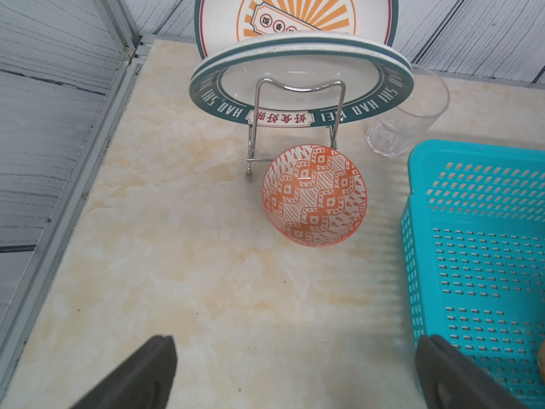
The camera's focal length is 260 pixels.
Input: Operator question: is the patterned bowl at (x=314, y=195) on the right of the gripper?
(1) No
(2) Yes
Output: (2) Yes
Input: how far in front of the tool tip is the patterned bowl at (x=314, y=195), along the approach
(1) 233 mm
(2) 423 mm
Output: (1) 233 mm
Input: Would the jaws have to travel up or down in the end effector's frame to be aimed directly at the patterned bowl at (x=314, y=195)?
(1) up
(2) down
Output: (2) down
